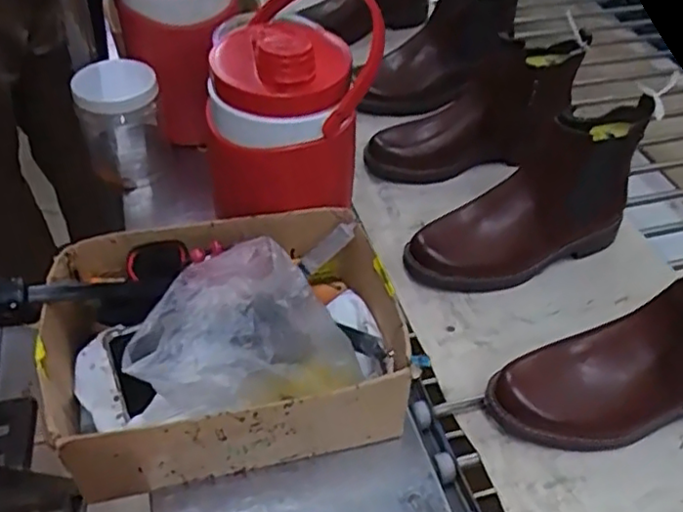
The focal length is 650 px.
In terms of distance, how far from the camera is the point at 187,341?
1.515ft

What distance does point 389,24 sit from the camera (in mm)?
1113

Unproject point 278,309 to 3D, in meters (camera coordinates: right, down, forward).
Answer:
(-0.046, 0.039, 0.471)

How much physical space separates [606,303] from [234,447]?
0.450 meters

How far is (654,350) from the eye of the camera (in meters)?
0.570

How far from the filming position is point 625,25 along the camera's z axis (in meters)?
1.210

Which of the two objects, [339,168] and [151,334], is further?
[339,168]

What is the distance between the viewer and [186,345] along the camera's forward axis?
0.461 meters

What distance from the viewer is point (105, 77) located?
30.34 inches

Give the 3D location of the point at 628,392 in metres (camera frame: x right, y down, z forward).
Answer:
(0.255, 0.121, 0.574)

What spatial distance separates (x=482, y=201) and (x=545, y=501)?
0.323 m

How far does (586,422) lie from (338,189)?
0.319 meters

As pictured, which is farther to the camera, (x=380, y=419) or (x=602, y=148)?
(x=602, y=148)

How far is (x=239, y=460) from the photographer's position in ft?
1.664

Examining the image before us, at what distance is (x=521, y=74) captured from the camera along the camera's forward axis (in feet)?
2.605

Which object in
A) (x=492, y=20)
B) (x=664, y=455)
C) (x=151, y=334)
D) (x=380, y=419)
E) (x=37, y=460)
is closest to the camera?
(x=151, y=334)

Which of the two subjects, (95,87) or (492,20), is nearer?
(95,87)

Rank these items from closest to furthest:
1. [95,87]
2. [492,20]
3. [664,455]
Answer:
[664,455], [95,87], [492,20]

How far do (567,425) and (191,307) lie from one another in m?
0.349

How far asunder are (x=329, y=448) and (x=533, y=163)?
14.76 inches

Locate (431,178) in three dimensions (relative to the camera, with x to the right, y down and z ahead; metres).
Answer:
(0.119, -0.103, 0.854)

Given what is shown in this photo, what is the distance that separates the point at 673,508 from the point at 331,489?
294 mm

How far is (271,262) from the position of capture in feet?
1.544
